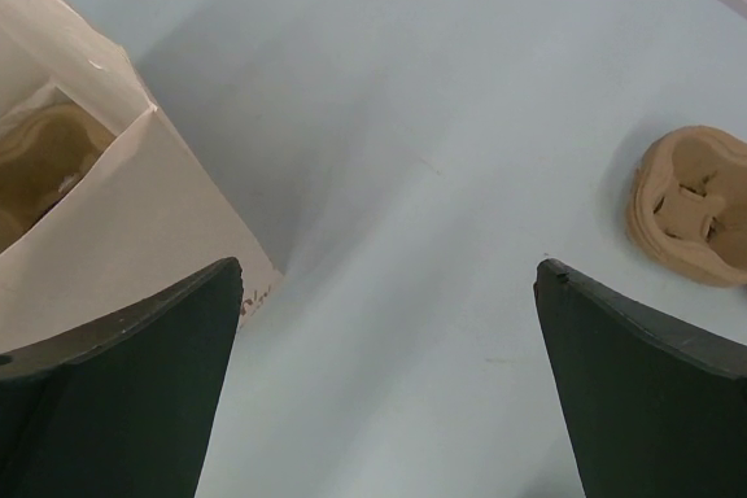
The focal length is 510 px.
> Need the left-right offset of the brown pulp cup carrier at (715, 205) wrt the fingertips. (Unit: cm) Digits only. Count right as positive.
25.4
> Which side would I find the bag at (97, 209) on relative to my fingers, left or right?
left
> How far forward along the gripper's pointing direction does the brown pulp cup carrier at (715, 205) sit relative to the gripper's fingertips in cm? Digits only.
16.9
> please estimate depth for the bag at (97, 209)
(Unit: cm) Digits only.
13.3
